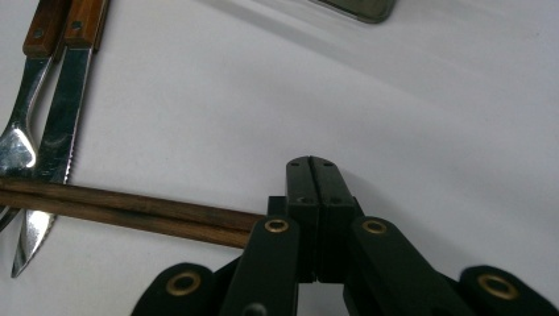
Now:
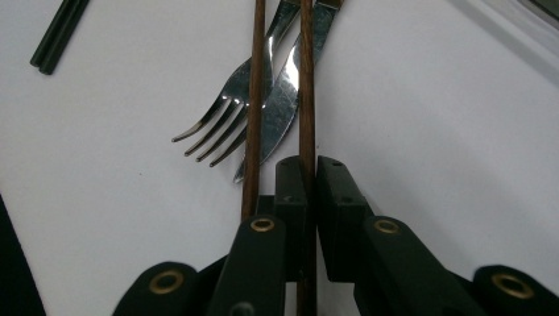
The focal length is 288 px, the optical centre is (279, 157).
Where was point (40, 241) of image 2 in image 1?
out of view
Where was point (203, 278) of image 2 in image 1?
on the gripper
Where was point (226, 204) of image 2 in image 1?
[2, 303]
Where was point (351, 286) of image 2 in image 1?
on the gripper
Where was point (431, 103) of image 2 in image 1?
[203, 109]
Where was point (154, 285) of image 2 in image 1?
on the gripper
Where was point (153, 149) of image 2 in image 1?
out of view
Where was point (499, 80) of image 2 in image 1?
[262, 64]
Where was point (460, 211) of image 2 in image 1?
[250, 205]
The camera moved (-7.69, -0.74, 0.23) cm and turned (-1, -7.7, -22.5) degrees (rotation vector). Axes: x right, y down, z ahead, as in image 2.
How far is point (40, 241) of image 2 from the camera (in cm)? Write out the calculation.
Match in image 1: out of view, so can't triangulate
Estimated depth ≈ 11.2 cm
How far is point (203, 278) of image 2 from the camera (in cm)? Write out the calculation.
Match in image 1: it moves with the camera, so can't triangulate
Estimated depth ≈ 6.0 cm
